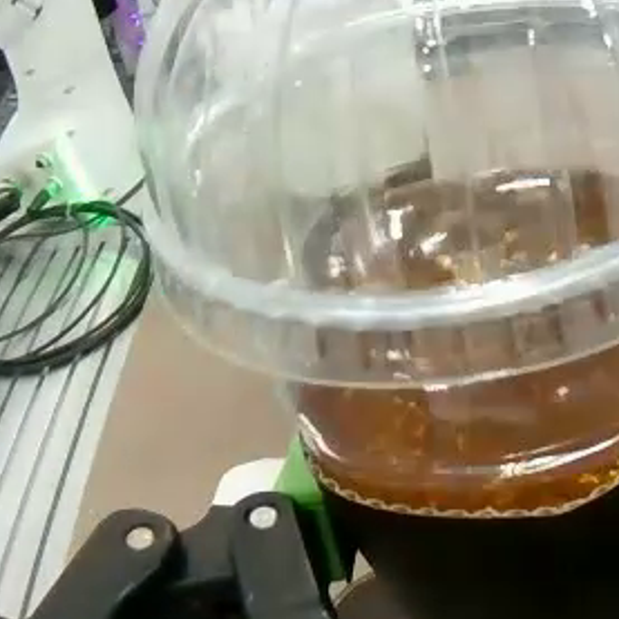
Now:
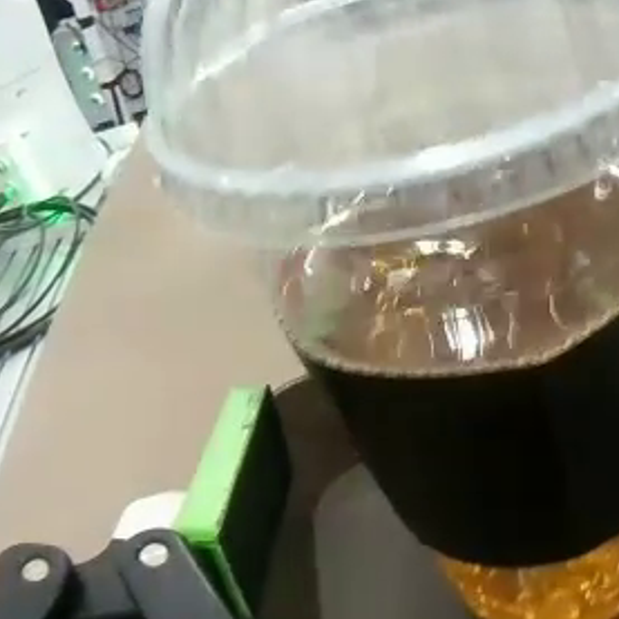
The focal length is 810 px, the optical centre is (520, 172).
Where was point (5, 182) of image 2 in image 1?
[48, 177]
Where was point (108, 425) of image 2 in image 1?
hidden
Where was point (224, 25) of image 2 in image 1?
moved
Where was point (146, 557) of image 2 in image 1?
on the gripper
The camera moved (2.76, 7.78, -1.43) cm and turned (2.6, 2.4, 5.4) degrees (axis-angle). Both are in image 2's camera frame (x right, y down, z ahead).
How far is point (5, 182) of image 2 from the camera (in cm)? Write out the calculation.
In image 1: (48, 177)
Lens distortion: too large to triangulate
Depth ≈ 73.7 cm
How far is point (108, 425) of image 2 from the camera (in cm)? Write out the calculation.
In image 1: hidden, so can't triangulate
Depth ≈ 28.0 cm
